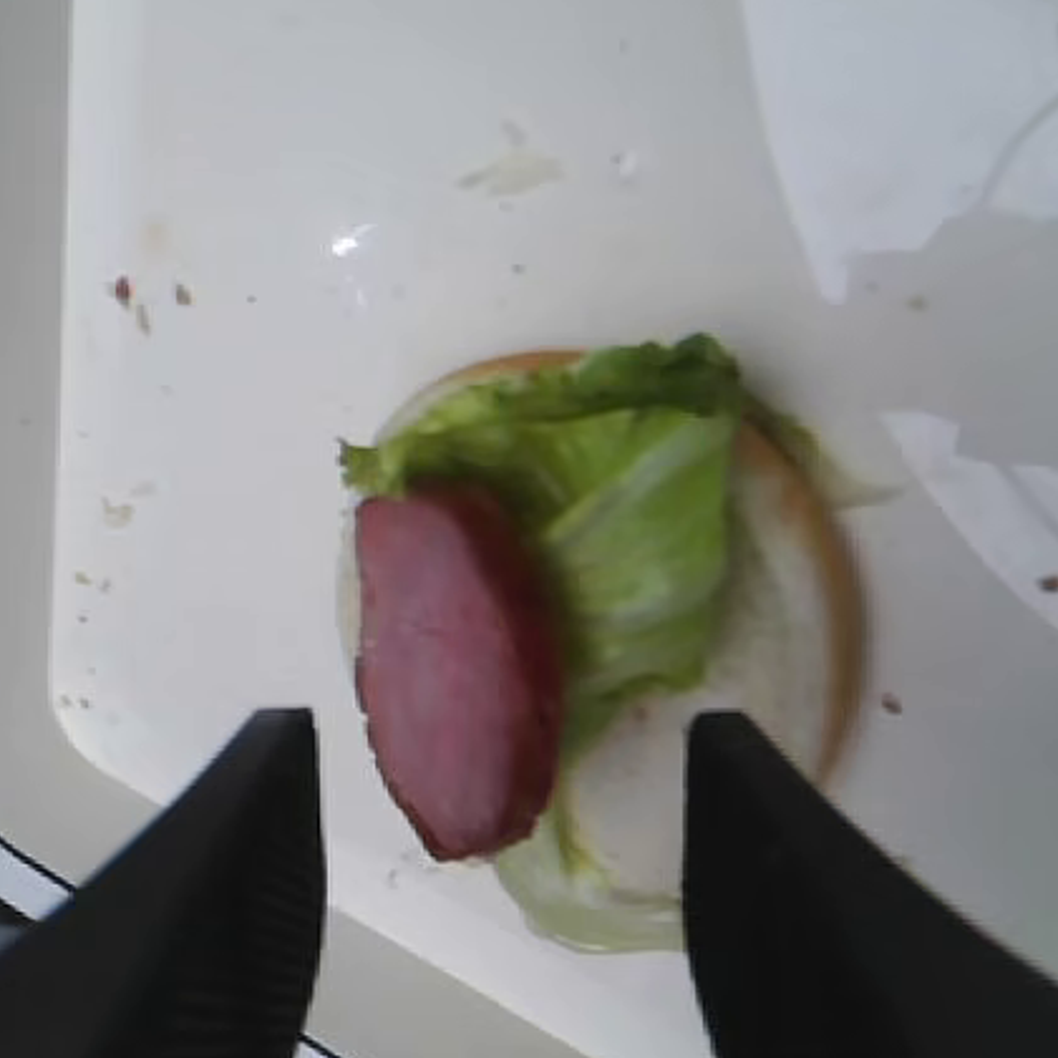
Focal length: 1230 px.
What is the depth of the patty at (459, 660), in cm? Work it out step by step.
Actual span ~ 5.7 cm
Edge pixels: (459, 487), (459, 860)
Span in the image = 860 - 487 = 373 px
Depth = focal length * actual span / span in the image = 1230 * 5.7 / 373 = 18.8 cm
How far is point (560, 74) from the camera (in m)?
0.187
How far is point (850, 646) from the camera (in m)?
0.186
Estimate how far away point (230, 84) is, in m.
0.217
